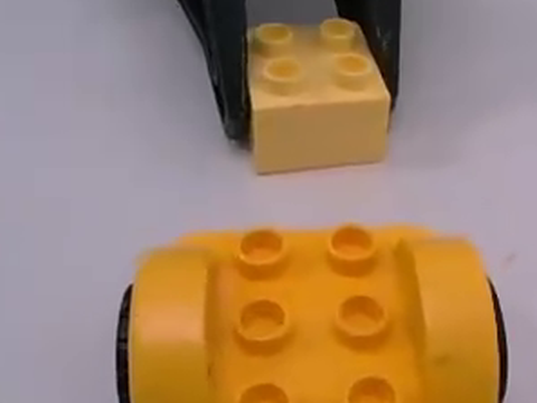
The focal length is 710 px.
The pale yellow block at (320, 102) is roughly 3.1 cm across.
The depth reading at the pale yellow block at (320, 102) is 16.2 cm.
